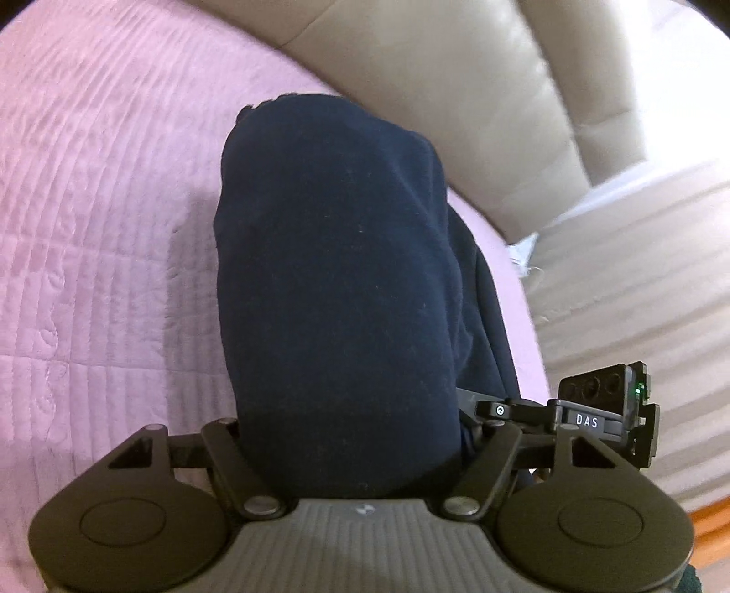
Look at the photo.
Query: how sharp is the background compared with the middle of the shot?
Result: noticeably blurrier
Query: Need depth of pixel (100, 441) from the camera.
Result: 11.9cm from the camera.
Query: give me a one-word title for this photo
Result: bedroom
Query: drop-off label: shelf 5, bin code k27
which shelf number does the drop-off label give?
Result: shelf 5
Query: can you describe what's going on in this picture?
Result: a bundle of dark fabric sits upright at the jaws of a black gripper, over a pink textured bedspread. behind it there's a padded beige headboard, with a pale ridged surface off to the right.
